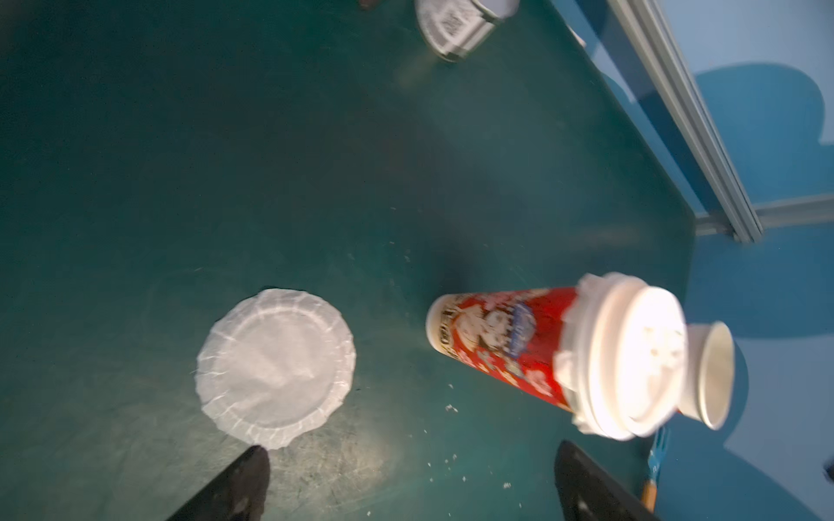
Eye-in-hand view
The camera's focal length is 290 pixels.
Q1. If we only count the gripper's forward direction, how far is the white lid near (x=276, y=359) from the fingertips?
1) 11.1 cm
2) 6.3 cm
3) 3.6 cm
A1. 1

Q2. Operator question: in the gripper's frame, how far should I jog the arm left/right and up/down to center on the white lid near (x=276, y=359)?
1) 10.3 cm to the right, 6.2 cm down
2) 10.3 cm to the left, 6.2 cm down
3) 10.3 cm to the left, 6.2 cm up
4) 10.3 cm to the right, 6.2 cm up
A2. 2

